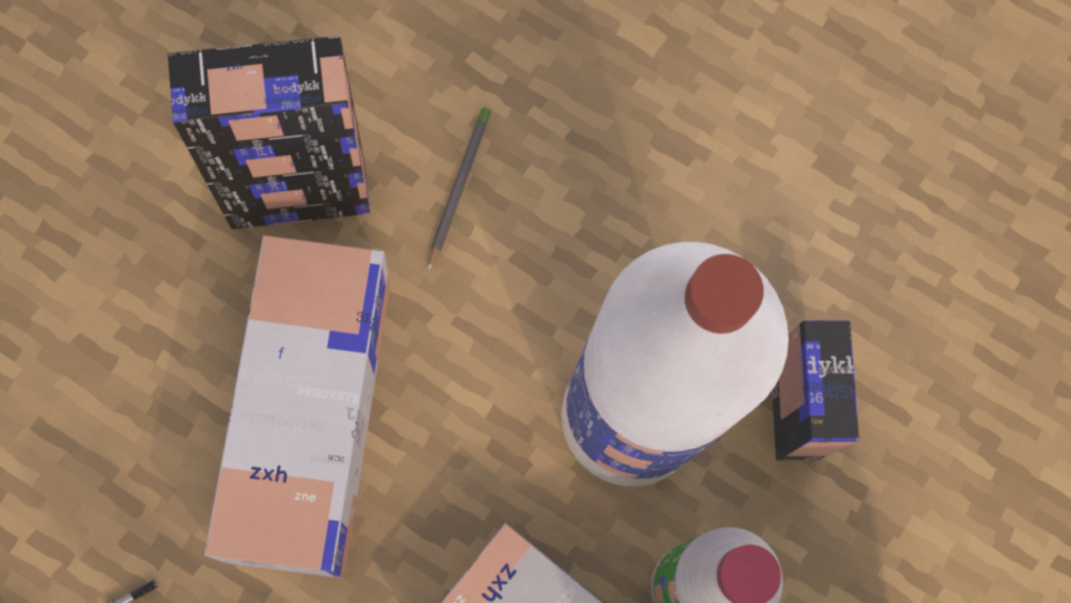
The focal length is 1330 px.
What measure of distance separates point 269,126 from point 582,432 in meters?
0.24

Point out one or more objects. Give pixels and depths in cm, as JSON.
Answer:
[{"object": "box", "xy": [816, 393], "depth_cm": 75.9}, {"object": "pencil", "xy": [459, 184], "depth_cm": 86.4}]

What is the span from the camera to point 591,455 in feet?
2.55

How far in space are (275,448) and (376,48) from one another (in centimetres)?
29.4

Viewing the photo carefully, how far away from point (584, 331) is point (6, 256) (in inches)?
14.56

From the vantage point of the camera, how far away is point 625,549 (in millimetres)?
818

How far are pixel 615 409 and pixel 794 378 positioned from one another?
0.19m

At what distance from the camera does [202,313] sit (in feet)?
2.76

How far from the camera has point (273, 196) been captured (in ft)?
2.64

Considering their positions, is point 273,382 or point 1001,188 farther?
point 1001,188

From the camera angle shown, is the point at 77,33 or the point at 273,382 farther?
the point at 77,33

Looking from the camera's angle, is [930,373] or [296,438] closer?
[296,438]

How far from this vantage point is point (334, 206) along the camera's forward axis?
838 mm

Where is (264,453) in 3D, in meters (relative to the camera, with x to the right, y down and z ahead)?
(-0.152, 0.085, 0.744)

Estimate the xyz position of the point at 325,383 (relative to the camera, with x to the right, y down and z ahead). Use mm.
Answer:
(-120, 46, 756)

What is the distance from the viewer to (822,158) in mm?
890

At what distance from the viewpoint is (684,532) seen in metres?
0.82

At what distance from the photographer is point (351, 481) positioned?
76.6 centimetres
